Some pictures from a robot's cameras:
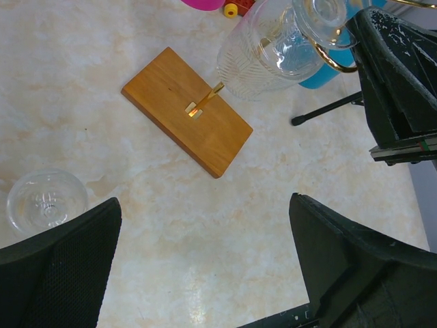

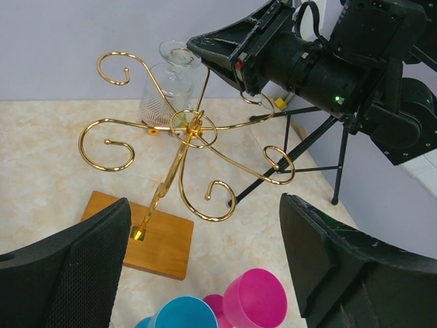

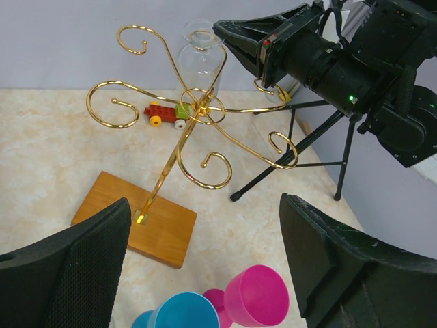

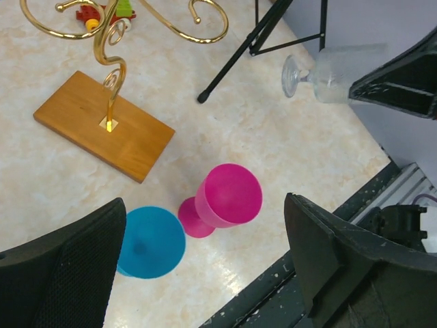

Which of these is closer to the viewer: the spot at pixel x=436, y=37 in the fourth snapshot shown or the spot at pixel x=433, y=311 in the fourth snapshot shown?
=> Between the spot at pixel x=436, y=37 in the fourth snapshot shown and the spot at pixel x=433, y=311 in the fourth snapshot shown, the lens is nearest to the spot at pixel x=433, y=311 in the fourth snapshot shown.
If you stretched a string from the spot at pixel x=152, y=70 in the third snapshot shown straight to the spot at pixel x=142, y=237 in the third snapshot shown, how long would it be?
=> A straight line from the spot at pixel x=152, y=70 in the third snapshot shown to the spot at pixel x=142, y=237 in the third snapshot shown would be 41.9 cm long.
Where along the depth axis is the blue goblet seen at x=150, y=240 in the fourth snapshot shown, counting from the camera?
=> The distance from the camera to the blue goblet seen at x=150, y=240 in the fourth snapshot shown is 34.5 cm.
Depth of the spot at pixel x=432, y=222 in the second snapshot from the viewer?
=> The camera sees the spot at pixel x=432, y=222 in the second snapshot at a depth of 77.2 cm.
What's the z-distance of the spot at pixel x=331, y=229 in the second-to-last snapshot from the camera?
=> Looking through the camera, the spot at pixel x=331, y=229 in the second-to-last snapshot is about 9.9 cm away.
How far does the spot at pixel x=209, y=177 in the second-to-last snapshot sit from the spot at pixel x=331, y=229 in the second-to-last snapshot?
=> The segment joining the spot at pixel x=331, y=229 in the second-to-last snapshot and the spot at pixel x=209, y=177 in the second-to-last snapshot has a length of 61.5 cm.
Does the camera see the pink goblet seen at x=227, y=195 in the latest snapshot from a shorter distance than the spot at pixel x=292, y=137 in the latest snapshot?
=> yes
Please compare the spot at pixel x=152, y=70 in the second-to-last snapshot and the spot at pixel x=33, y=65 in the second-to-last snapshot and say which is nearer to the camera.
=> Of the two, the spot at pixel x=152, y=70 in the second-to-last snapshot and the spot at pixel x=33, y=65 in the second-to-last snapshot, the one nearest the camera is the spot at pixel x=33, y=65 in the second-to-last snapshot.
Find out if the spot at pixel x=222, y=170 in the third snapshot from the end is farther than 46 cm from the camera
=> yes
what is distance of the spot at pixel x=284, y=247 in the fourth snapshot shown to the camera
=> The distance between the lens and the spot at pixel x=284, y=247 in the fourth snapshot shown is 57.4 cm.
